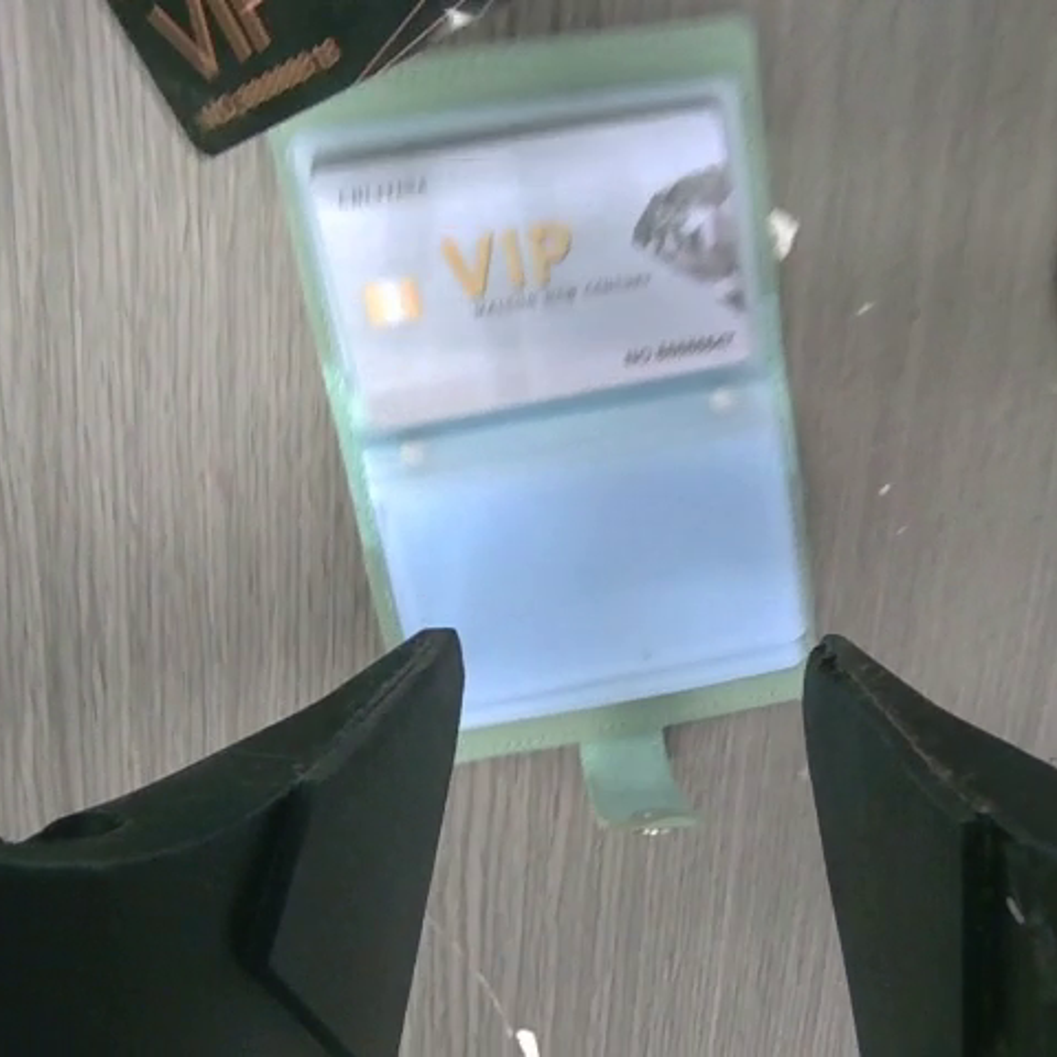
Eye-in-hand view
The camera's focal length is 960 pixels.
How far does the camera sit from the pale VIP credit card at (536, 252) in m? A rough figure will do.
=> Around 0.20 m
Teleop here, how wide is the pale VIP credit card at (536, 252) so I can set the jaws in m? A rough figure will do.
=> Around 0.06 m
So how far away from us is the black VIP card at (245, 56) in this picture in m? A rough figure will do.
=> Around 0.12 m
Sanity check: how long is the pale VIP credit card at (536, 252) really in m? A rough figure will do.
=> Around 0.09 m
